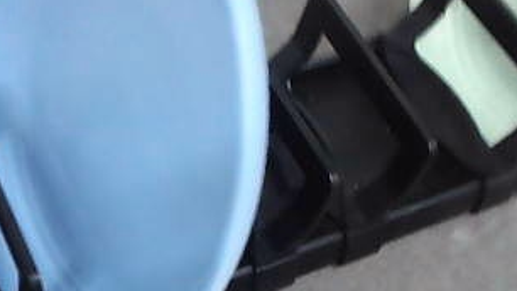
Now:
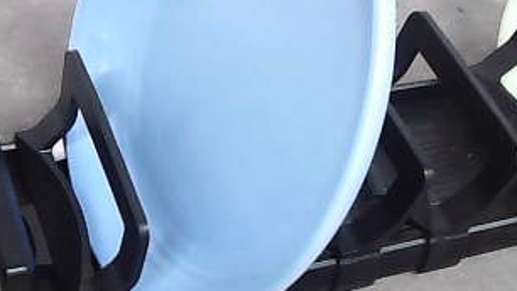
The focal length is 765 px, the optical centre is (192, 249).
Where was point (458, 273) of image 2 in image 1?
[379, 261]
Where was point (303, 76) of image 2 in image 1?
[185, 108]
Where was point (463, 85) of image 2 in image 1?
[367, 69]
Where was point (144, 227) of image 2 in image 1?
[35, 277]
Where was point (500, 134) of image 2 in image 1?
[409, 123]
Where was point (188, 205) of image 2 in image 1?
[89, 232]
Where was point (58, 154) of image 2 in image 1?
out of view
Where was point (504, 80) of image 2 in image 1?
[418, 46]
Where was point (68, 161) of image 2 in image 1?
out of view
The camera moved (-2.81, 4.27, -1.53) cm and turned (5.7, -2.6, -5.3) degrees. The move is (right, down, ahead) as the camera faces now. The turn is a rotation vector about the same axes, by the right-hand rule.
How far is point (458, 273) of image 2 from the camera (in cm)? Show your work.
Same point in image 1: (379, 261)
Lens distortion: small
Corrected for the turn = (379, 261) rotated by (-5.7, 2.6, 5.3) degrees = (412, 357)
Parallax in y = 357 − 273 = 84 px
Pixels from centre = 357 − 249 = 108 px
Depth = (focal length × move down − pixels from centre × move ahead) / parallax = (765 × 4.27 − 108 × (-1.53)) / 84 = (3266.55 − (-165.24)) / 84 = 3431.79 / 84 = 40.9 cm
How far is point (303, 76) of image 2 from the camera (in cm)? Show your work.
Same point in image 1: (185, 108)
Lens distortion: small
Corrected for the turn = (185, 108) rotated by (-5.7, 2.6, 5.3) degrees = (229, 187)
Parallax in y = 187 − 76 = 111 px
Pixels from centre = 187 − 249 = -62 px
Depth = (focal length × move down − pixels from centre × move ahead) / parallax = (765 × 4.27 − (-62) × (-1.53)) / 111 = (3266.55 − 94.86) / 111 = 3171.69 / 111 = 28.6 cm
